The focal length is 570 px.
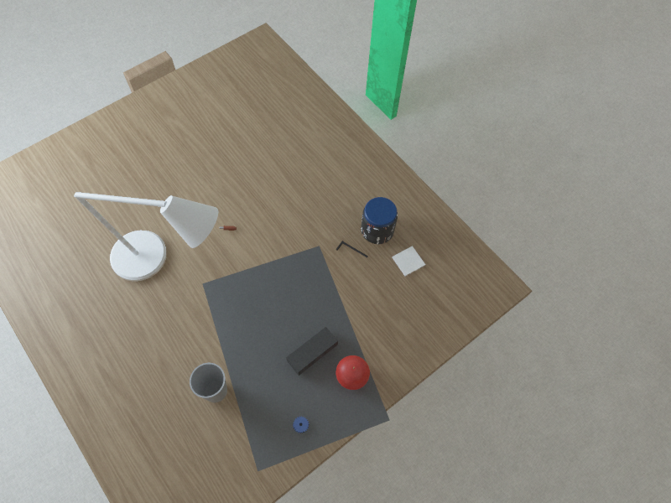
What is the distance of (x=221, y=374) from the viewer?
124.7 centimetres

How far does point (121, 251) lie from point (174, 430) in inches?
18.42

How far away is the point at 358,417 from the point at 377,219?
0.466 meters

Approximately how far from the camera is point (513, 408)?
6.445 feet

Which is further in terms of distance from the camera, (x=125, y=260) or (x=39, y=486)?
(x=39, y=486)

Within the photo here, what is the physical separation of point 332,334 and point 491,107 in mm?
1613

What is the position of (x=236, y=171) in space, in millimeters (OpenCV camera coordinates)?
(-272, -219, 1562)

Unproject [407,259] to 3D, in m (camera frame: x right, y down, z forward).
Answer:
(0.182, 0.020, 1.447)

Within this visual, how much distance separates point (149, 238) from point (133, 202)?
1.025 ft

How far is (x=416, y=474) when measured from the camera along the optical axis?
6.120ft

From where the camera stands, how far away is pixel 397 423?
6.347 ft

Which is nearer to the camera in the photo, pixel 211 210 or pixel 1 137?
pixel 211 210

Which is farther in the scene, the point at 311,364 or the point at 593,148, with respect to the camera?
the point at 593,148

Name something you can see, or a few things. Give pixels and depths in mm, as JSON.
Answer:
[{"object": "tile", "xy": [408, 261], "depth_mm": 1445}, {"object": "cup", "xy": [209, 382], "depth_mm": 1300}, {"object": "block", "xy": [312, 350], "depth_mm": 1311}, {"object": "gear", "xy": [300, 427], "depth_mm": 1257}]

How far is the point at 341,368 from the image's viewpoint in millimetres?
1263

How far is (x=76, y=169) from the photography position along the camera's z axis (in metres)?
1.555

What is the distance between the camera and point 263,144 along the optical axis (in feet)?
5.261

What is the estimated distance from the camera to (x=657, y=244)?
2258 millimetres
